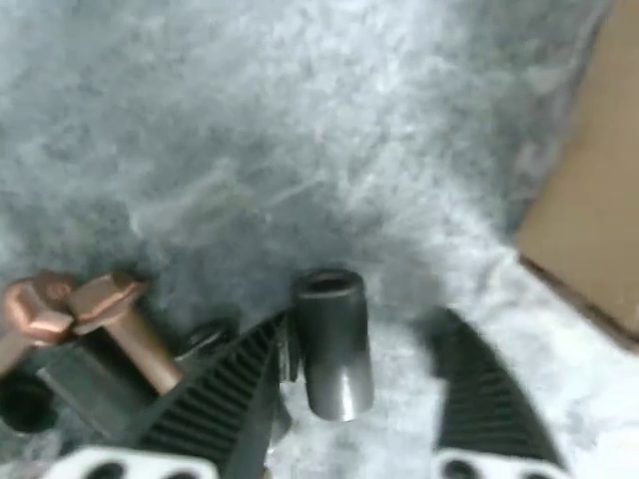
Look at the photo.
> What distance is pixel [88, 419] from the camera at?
114 mm
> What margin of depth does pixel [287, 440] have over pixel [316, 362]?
23 mm
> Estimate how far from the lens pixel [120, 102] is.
107 mm
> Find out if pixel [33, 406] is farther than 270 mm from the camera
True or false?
false
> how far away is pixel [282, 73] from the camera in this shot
103 mm
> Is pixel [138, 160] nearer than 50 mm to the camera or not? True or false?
false
